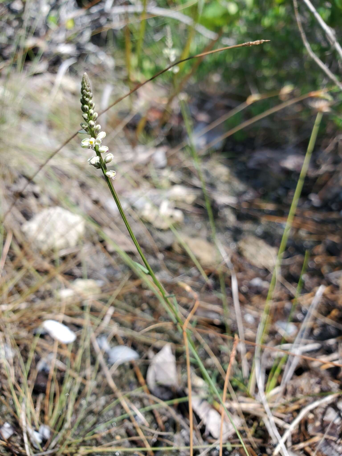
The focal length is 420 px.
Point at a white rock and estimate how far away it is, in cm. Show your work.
Pixel: (54, 229)
Edges: (23, 233), (84, 226)
Apparent size = √((84 - 23)² + (233 - 226)²) = 61 px
True size ≈ 4.7 cm
Depth = focal length × true size / apparent size = 420 × 4.7 / 61 = 32.4 cm
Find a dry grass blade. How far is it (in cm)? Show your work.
Pixel: (127, 94)
Edges: (3, 216), (268, 39)
Apparent size = √((268 - 3)² + (216 - 39)²) = 319 px
True size ≈ 16.1 cm
Depth = focal length × true size / apparent size = 420 × 16.1 / 319 = 21.2 cm
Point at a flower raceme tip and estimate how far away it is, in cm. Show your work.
Pixel: (93, 130)
Edges: (84, 73), (107, 177)
Apparent size = √((107 - 84)² + (177 - 73)²) = 107 px
True size ≈ 4.5 cm
Depth = focal length × true size / apparent size = 420 × 4.5 / 107 = 17.7 cm
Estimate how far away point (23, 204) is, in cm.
33.8
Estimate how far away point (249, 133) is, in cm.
44.5
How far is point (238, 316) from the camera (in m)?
0.305
